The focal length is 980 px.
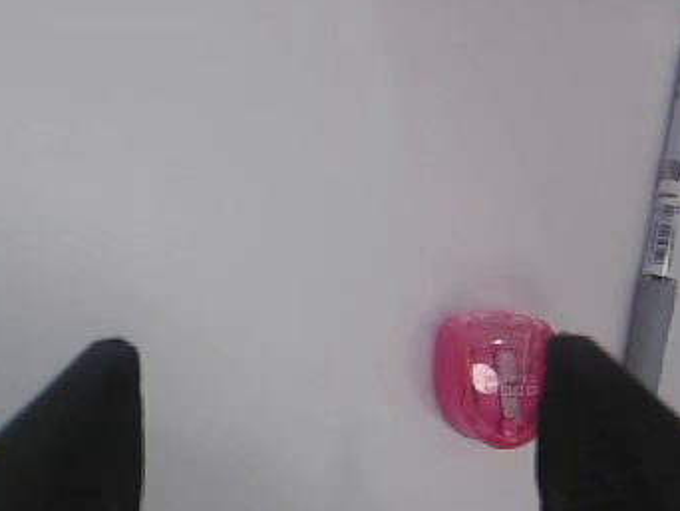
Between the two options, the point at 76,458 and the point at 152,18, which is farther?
the point at 152,18

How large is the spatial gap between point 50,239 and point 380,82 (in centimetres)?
11.4

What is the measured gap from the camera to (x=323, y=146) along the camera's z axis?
1.005 feet

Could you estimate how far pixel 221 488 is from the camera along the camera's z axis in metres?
0.297

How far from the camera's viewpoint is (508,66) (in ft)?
1.079

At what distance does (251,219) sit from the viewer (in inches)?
11.77

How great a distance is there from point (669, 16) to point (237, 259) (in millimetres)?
182

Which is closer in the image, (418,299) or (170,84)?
(170,84)

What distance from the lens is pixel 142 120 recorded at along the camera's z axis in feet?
0.943

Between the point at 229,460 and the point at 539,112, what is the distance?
0.153 meters

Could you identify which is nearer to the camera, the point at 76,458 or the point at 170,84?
the point at 76,458

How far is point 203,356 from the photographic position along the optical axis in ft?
0.967

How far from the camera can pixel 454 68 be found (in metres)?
0.322

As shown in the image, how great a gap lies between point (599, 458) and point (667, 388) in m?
0.266

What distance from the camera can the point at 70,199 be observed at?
281 mm

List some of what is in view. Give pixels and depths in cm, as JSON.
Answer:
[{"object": "pink pencil sharpener", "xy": [494, 378], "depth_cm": 30.8}]

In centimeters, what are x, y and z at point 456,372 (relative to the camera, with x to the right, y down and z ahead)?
(3.6, 3.6, 30.8)

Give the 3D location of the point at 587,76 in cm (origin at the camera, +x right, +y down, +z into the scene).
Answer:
(8.7, -6.3, 33.9)
